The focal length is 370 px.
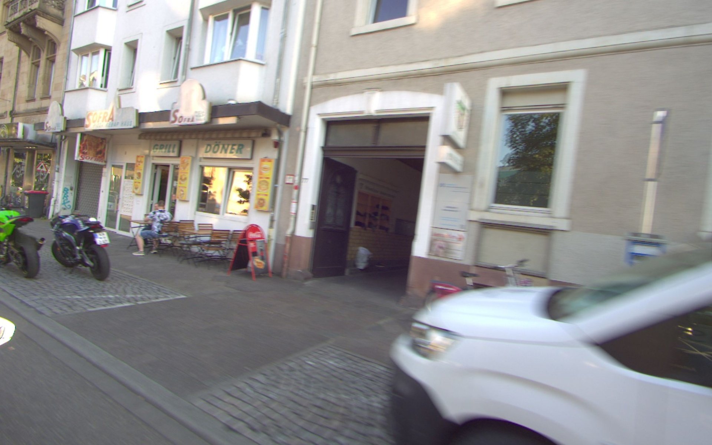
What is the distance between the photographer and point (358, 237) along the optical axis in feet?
33.3

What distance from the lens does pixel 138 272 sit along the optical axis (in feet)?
24.1

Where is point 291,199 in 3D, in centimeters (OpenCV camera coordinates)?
(-150, -72, 835)

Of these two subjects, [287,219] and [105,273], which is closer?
[105,273]

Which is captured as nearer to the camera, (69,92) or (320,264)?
(320,264)

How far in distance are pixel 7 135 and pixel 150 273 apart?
1451 cm

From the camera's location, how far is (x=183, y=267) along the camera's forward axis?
8.28 metres

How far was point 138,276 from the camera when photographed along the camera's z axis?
23.0ft

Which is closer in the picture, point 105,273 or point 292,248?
point 105,273

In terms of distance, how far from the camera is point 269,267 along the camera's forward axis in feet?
26.5

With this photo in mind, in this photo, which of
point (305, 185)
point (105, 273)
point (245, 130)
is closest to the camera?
point (105, 273)

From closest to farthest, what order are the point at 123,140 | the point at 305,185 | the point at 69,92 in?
the point at 305,185 → the point at 123,140 → the point at 69,92

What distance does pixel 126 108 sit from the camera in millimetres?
12182

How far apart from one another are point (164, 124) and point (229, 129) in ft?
5.60

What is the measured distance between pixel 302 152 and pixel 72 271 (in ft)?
15.9

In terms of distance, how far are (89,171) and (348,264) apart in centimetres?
1289

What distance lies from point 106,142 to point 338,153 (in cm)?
995

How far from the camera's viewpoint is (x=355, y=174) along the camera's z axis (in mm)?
9391

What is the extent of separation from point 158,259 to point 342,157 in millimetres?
5095

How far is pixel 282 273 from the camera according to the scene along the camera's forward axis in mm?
8251

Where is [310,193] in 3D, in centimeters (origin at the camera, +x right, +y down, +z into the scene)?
(-103, -83, 807)

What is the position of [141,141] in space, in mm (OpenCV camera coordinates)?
(-7021, -2835, 11897)

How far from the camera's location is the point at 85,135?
12373 millimetres
